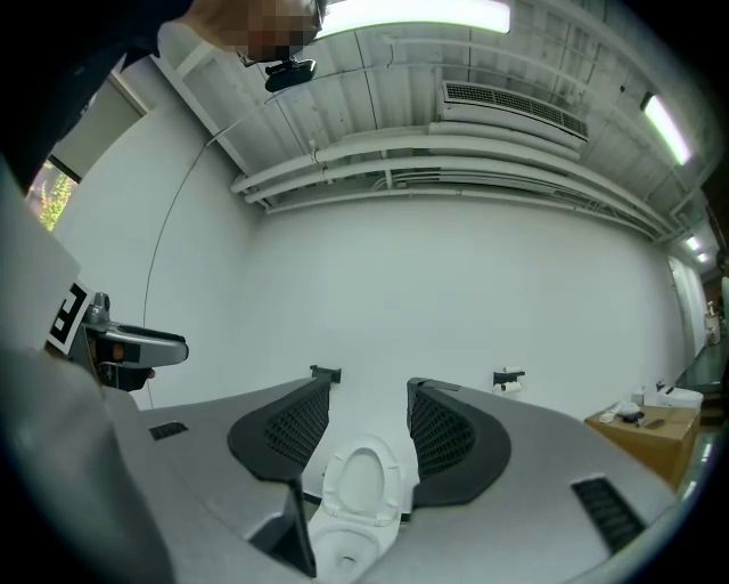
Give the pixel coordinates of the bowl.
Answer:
(342, 548)

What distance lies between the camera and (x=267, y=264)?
1.461 meters

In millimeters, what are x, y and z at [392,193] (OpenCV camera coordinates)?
(216, -877, 1331)

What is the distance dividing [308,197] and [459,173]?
1504mm

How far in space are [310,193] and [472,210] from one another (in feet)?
5.365

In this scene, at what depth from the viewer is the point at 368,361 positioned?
1.029m

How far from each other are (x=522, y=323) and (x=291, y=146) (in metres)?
2.348

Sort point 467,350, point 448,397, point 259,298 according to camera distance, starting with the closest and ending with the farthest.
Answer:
point 448,397 → point 467,350 → point 259,298

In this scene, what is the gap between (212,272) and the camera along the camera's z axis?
1166 millimetres

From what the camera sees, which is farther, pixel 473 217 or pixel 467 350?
pixel 473 217

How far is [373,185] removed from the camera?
5.022ft

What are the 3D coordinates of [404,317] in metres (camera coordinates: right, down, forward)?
(0.241, 0.141, 1.074)

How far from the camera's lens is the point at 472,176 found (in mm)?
1145

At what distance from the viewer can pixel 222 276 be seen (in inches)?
50.47

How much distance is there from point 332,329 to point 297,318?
0.291 metres

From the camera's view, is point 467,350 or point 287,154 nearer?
point 467,350

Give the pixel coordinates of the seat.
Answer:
[367, 485]

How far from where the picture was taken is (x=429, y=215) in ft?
4.230

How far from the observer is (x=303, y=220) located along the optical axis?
1.548m
